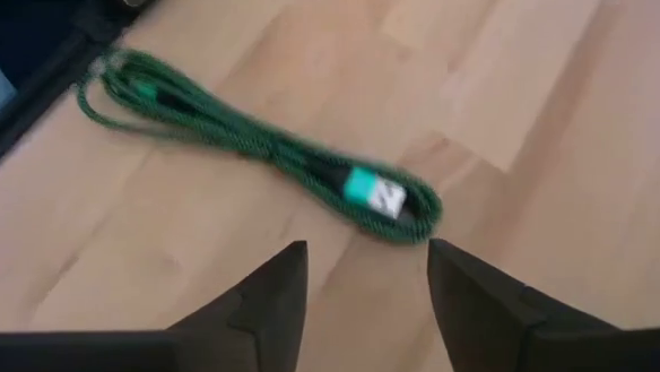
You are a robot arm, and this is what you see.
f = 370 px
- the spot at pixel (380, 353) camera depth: 147 millimeters
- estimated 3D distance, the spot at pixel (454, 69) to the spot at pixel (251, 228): 126 millimeters
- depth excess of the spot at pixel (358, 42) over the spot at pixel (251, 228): 26 millimeters
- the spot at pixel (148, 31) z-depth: 185 millimeters
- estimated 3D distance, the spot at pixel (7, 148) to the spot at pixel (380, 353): 187 millimeters
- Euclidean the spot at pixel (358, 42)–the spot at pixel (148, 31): 105 millimeters
